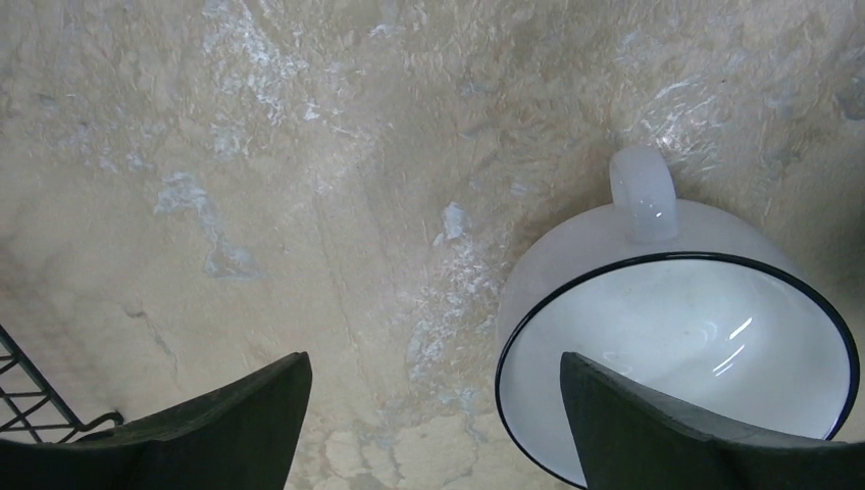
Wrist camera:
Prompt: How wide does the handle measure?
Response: 1.8 cm

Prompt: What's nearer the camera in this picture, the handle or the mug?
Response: the handle

